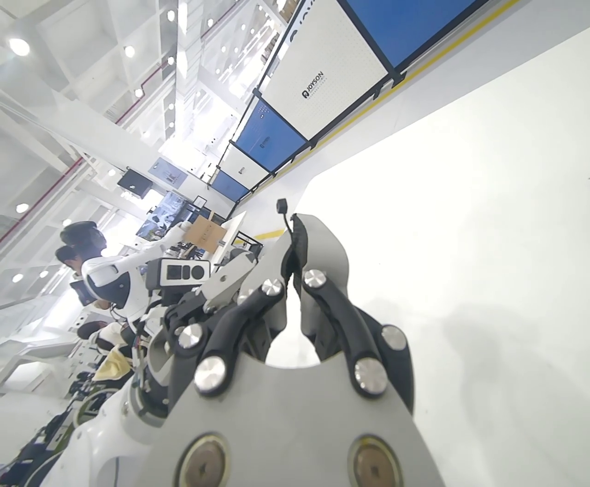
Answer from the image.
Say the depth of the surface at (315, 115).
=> About 2657mm
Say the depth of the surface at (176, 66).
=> About 4438mm
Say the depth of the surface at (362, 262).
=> About 327mm
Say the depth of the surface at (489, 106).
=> About 293mm
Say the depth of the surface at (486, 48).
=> About 1299mm
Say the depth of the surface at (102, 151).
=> About 3866mm
